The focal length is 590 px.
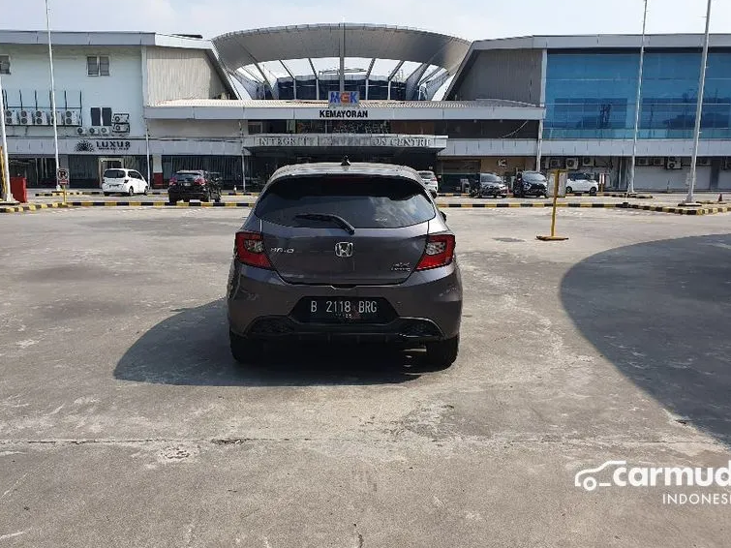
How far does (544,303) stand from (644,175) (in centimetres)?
5332

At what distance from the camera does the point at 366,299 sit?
15.2 feet

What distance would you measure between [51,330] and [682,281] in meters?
9.15

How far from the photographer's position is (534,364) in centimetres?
542

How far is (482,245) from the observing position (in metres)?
14.1

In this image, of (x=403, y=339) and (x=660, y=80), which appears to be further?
(x=660, y=80)

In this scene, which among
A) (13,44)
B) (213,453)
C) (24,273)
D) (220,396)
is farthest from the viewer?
(13,44)

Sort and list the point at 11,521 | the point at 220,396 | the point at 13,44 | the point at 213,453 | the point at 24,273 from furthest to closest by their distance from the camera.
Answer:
the point at 13,44
the point at 24,273
the point at 220,396
the point at 213,453
the point at 11,521

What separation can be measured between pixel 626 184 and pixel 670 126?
6291 millimetres

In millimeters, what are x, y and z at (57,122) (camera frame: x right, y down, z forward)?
(-26468, -13024, 49763)

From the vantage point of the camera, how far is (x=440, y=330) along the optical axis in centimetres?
479

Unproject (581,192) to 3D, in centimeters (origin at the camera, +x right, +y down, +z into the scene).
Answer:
(1625, -617, 4491)

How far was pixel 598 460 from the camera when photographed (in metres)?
3.54

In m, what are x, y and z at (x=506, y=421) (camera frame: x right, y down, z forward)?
(0.97, 1.02, 4.09)

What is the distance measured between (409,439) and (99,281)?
23.0 feet

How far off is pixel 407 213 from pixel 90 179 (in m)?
53.0

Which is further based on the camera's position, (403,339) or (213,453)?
(403,339)

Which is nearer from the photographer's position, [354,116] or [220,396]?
[220,396]

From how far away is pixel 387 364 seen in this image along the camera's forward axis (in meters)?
5.29

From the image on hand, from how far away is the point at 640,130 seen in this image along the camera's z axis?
176 ft

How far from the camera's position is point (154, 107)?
5046cm

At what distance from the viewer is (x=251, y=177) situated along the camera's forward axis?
170 ft

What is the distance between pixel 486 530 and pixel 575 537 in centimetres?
41
